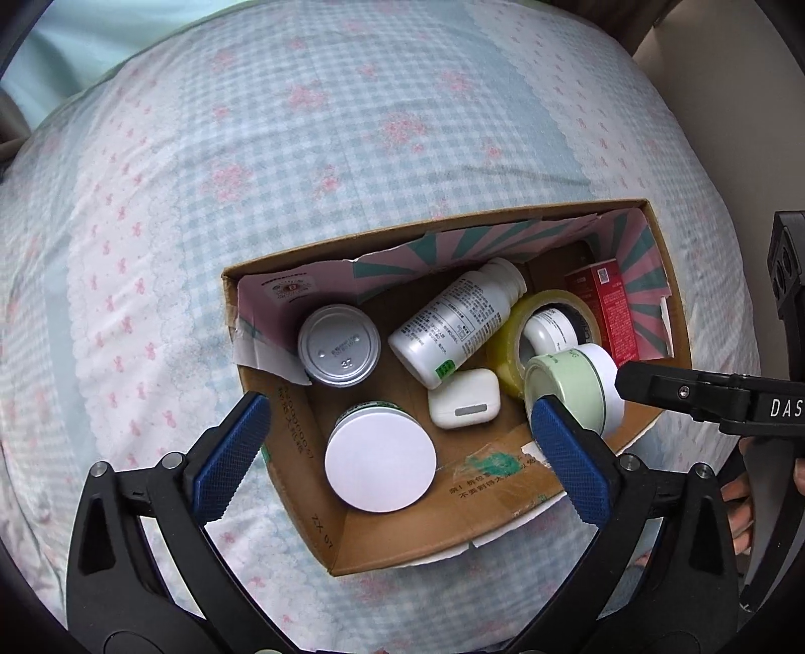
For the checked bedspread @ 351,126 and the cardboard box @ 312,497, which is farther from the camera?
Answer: the checked bedspread
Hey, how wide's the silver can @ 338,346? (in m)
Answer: roughly 0.052 m
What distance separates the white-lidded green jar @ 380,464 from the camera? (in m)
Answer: roughly 0.169 m
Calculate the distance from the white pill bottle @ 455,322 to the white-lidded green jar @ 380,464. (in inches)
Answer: roughly 4.0 in
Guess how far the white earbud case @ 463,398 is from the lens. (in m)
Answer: roughly 0.218 m
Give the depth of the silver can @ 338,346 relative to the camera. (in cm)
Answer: roughly 19.0 cm
